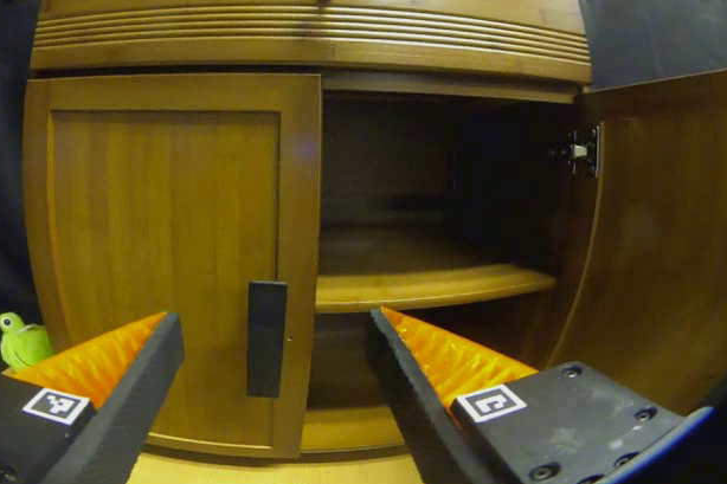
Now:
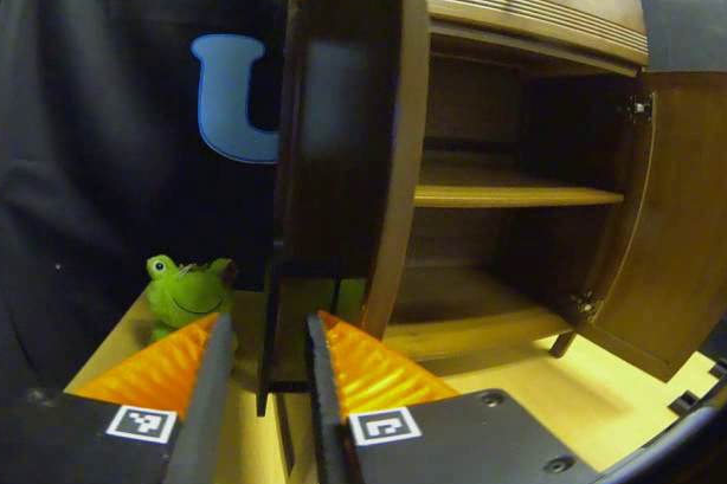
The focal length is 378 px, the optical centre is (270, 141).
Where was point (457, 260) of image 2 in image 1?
hidden
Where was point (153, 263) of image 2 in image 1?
[2, 319]
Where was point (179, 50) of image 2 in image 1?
hidden
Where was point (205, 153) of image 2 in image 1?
hidden
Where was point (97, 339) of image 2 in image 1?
hidden
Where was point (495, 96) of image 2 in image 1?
[408, 137]
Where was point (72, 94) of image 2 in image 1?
out of view
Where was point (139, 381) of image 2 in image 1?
on the gripper
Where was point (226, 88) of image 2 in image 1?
hidden
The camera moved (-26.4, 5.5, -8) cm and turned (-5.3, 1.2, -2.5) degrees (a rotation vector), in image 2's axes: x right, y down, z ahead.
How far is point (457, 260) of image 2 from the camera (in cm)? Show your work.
Match in image 1: hidden, so can't triangulate
Depth ≈ 78.7 cm
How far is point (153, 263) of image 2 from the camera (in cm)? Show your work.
Match in image 1: (2, 319)
Lens distortion: too large to triangulate
Depth ≈ 52.0 cm
